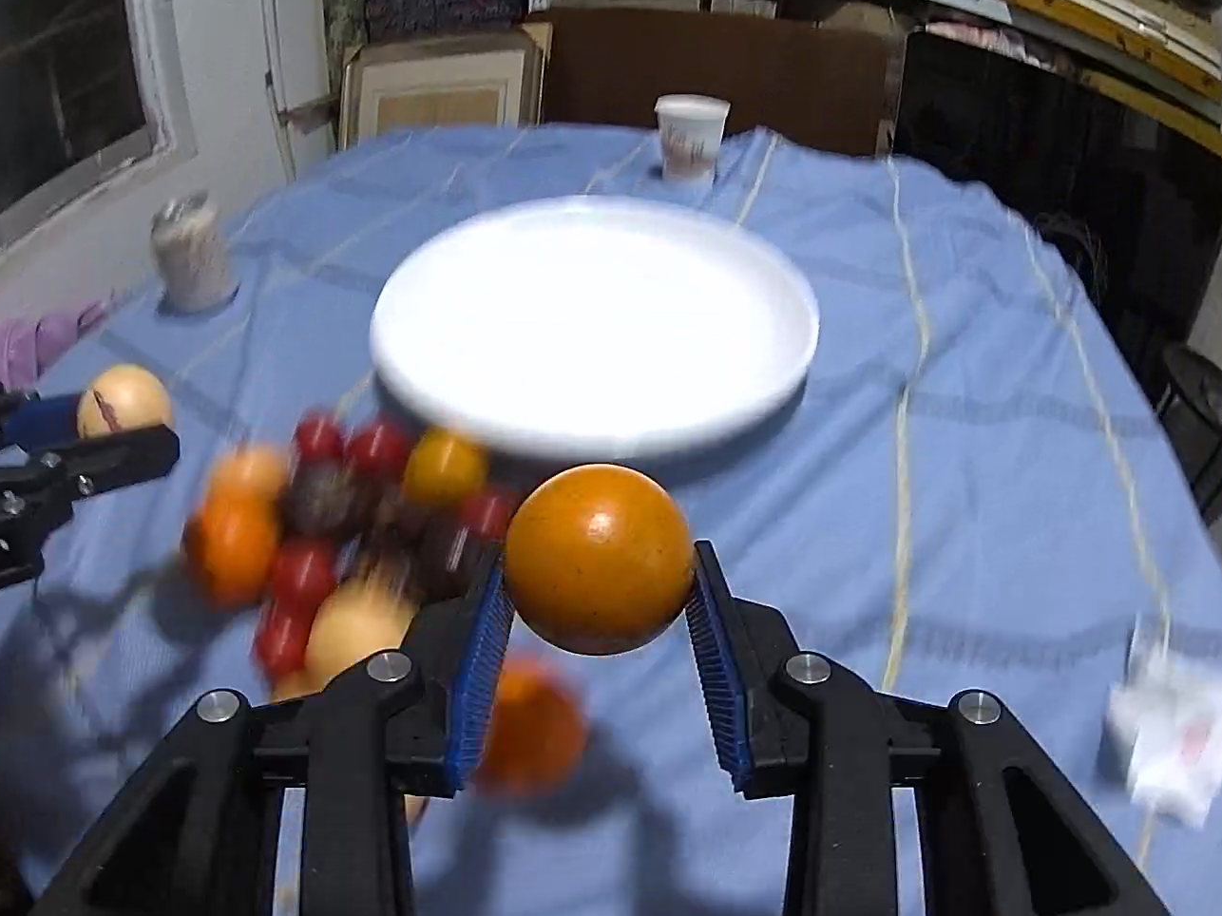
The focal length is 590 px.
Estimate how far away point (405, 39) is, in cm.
140.0
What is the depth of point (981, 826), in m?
0.039
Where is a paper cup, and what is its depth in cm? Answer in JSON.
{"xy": [690, 124], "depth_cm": 51.7}
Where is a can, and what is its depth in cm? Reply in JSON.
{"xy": [188, 244], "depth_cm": 36.3}
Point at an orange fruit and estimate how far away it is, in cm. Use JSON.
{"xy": [600, 544], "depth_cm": 10.1}
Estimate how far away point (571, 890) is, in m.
0.135
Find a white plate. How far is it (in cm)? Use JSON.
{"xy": [579, 331], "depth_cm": 35.4}
